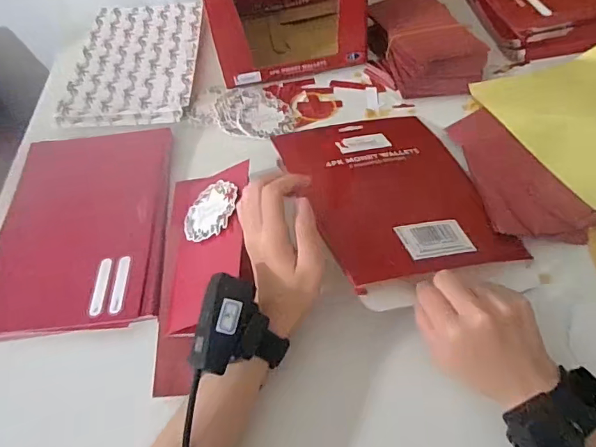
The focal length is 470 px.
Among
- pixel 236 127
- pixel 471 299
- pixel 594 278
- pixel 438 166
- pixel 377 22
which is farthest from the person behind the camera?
pixel 377 22

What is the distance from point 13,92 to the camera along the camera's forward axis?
0.88m

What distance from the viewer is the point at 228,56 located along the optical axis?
24.07 inches

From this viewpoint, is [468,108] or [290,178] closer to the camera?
[290,178]

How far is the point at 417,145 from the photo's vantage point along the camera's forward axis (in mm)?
535

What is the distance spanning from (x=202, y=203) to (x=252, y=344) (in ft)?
0.62

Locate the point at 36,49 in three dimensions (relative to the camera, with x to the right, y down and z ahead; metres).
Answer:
(-0.482, -0.322, 0.861)

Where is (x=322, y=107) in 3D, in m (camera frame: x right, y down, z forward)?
(0.033, -0.153, 0.616)

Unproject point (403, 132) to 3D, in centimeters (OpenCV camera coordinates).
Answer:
(12.5, -10.7, 55.0)

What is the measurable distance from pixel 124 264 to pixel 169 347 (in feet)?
0.36

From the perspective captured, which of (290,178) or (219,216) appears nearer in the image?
(290,178)

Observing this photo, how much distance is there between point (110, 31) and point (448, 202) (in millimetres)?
589

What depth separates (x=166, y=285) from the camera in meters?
0.47

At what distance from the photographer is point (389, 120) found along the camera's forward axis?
57.2 centimetres

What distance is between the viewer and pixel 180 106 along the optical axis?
0.62 m

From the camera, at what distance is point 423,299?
0.37 meters

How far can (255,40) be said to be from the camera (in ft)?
2.32

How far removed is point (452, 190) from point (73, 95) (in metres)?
0.51

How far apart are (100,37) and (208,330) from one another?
0.58 metres

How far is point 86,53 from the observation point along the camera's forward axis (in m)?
0.70

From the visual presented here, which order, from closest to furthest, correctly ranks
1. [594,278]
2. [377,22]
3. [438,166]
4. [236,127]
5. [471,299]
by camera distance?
[471,299] → [594,278] → [438,166] → [236,127] → [377,22]

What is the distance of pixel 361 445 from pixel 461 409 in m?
0.08

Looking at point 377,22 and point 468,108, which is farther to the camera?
point 377,22
